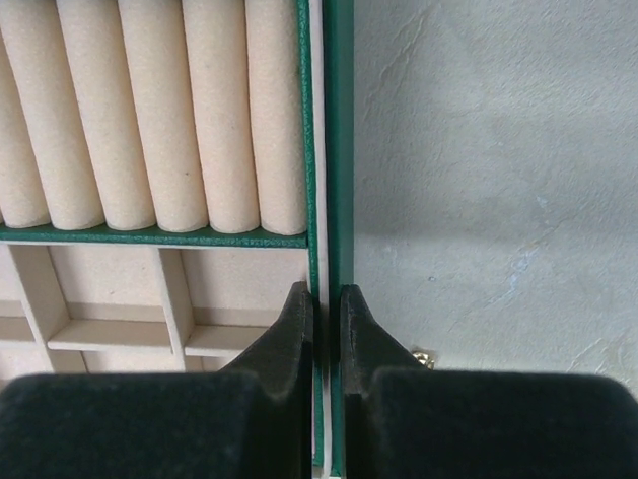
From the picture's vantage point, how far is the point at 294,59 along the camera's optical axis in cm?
11.1

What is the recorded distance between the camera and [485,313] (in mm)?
189

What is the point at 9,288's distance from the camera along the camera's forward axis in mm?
167

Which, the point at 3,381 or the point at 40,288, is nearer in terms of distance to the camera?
the point at 40,288

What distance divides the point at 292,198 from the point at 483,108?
3.27 inches

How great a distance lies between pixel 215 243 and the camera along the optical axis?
0.13 m

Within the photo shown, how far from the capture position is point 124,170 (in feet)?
0.41

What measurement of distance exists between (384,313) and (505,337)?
0.06 meters

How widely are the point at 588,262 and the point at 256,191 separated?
0.451ft

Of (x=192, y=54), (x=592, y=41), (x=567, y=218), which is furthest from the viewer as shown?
(x=567, y=218)

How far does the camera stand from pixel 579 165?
16.0 cm

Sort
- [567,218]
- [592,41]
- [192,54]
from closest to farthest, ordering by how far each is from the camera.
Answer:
[192,54] < [592,41] < [567,218]

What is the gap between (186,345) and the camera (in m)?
0.16

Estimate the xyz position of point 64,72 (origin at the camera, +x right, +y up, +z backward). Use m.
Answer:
(-0.069, 0.045, -0.121)

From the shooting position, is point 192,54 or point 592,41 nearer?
point 192,54

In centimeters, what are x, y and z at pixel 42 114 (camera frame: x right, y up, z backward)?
(-7.6, 3.4, -12.2)

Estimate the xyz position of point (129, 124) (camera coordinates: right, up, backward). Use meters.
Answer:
(-0.052, 0.032, -0.123)

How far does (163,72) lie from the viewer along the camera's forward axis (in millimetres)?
114

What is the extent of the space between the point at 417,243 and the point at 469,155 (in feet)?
0.13

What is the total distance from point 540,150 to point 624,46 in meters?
0.04

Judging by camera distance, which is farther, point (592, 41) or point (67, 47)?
point (592, 41)

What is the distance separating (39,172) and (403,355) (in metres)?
0.12

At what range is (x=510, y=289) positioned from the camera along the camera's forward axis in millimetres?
183
